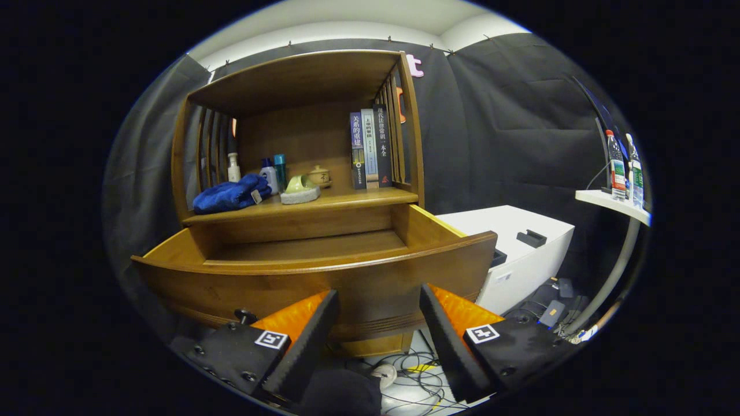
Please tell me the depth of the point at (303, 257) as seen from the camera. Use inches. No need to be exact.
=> 15 in
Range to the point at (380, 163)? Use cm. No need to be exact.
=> 52 cm
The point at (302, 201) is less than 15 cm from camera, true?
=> no
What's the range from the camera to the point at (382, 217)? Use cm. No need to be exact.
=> 50 cm
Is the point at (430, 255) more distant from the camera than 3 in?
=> yes
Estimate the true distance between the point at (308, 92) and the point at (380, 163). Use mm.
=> 400 mm
